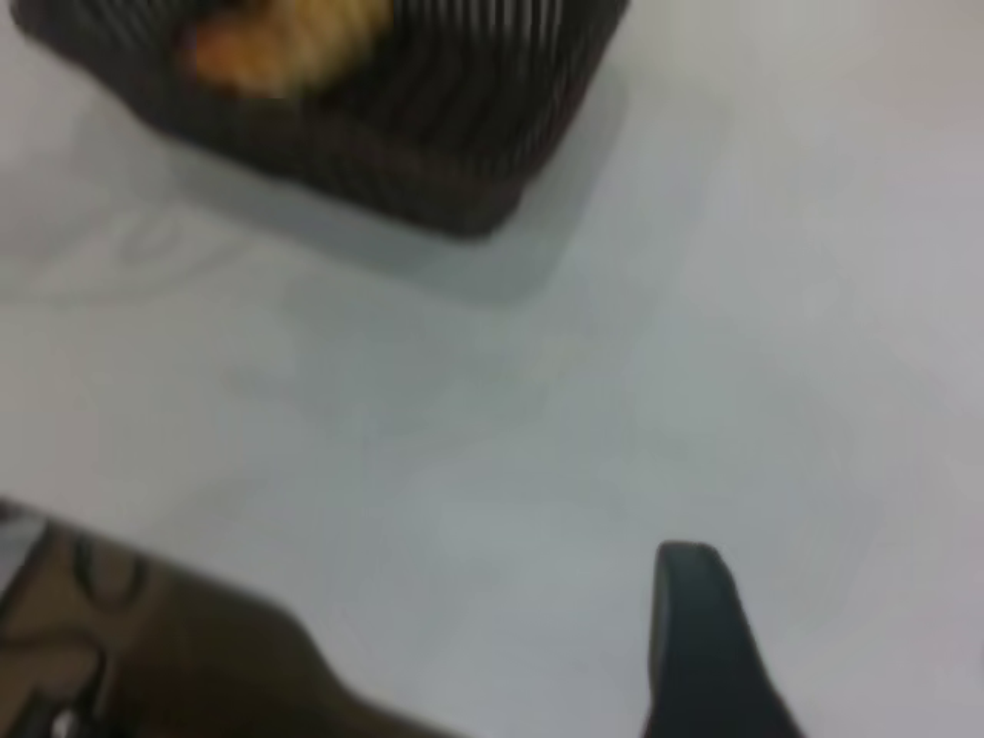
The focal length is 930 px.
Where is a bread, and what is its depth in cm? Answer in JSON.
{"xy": [285, 37], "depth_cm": 52.2}
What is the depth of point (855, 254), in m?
0.523
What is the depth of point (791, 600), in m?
0.431
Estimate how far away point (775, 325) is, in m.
0.502
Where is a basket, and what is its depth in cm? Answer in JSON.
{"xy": [462, 169], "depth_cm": 42.9}
